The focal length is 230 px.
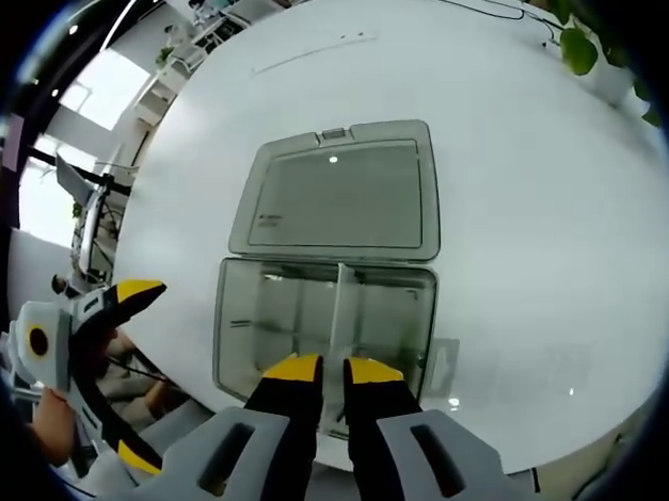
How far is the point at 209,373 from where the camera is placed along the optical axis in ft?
0.69

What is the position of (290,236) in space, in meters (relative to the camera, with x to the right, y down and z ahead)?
(-0.034, -0.011, 0.173)

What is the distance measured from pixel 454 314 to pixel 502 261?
56mm

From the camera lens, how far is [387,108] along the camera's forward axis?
0.20 metres

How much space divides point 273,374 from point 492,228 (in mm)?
174

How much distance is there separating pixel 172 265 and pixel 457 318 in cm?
36.2

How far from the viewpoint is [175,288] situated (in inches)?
10.37

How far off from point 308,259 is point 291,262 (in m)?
0.01

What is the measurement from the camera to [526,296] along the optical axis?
122 millimetres

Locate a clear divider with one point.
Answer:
(336, 316)

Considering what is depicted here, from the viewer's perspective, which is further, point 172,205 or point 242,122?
point 172,205

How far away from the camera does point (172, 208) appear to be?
0.31 metres

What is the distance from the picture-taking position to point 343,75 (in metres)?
0.24

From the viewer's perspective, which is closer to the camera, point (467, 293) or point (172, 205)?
point (467, 293)

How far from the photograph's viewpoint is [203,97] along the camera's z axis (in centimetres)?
40.6

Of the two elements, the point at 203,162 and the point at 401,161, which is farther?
the point at 203,162

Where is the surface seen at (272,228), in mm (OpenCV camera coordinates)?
(-51, -18, 181)

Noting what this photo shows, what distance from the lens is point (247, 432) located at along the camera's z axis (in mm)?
47
